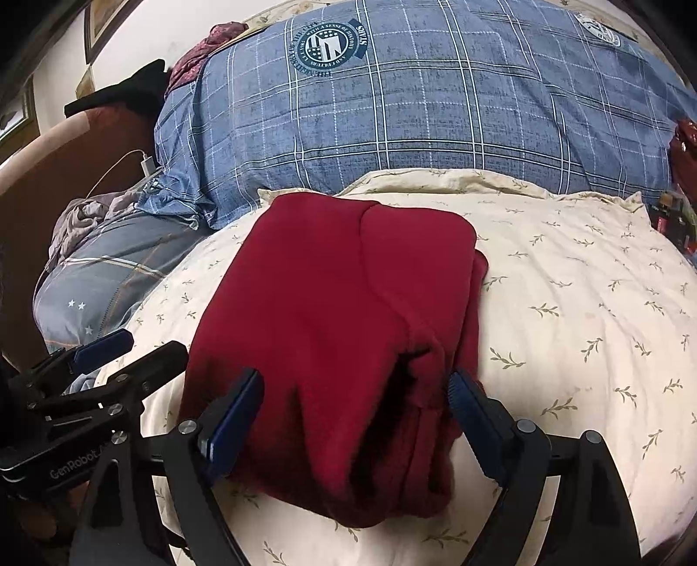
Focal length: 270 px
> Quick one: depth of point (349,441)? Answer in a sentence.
The image puts point (349,441) at a depth of 10.3 cm.
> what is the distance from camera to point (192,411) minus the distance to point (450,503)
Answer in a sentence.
The difference in camera distance, point (192,411) minus point (450,503), is 4.1 cm.
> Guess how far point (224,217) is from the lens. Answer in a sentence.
The camera is separated from point (224,217) by 55.0 cm.
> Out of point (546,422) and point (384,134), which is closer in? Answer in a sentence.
Between point (546,422) and point (384,134), the lens is nearest to point (546,422).
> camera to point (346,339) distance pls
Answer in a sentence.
In this image, the depth of point (346,339) is roughly 13.7 cm.
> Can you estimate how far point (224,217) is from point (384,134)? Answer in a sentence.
Point (224,217) lies at a distance from point (384,134) of about 39.5 cm.
